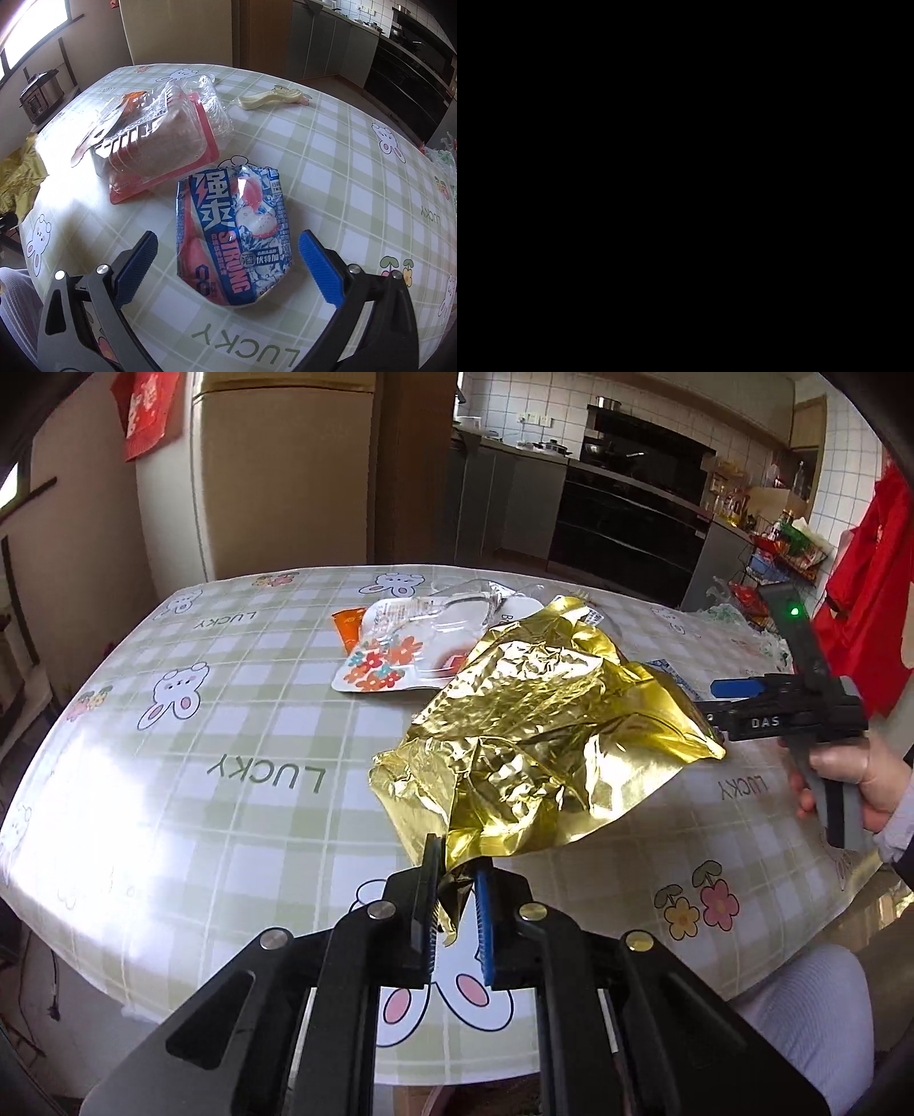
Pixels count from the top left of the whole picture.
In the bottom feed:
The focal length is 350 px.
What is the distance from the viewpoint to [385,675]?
26.3 centimetres

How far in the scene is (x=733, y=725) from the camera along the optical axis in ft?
0.59

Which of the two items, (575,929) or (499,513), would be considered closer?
(575,929)

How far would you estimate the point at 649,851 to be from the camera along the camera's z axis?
8.06 inches

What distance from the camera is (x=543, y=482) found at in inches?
63.13

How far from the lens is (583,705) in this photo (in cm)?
9.9

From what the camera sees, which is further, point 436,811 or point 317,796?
point 317,796

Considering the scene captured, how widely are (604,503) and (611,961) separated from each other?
2.27 metres

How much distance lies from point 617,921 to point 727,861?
0.390ft

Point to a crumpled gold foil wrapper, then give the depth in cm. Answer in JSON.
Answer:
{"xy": [543, 738], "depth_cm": 10.1}

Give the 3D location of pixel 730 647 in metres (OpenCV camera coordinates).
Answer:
(0.527, -0.200, 0.498)

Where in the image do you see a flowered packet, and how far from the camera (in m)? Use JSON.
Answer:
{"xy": [389, 663], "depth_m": 0.267}

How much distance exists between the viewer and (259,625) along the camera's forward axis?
35.0 cm

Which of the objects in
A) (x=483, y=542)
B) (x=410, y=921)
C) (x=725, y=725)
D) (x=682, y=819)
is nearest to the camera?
(x=410, y=921)

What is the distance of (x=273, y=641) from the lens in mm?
327

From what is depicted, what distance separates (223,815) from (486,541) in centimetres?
206.0

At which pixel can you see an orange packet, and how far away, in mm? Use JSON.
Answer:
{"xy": [349, 626], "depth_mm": 339}

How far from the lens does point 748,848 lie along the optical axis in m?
0.21

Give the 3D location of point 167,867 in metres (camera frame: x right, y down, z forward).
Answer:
(-0.182, 0.073, 0.158)

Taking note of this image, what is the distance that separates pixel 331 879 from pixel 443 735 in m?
0.11
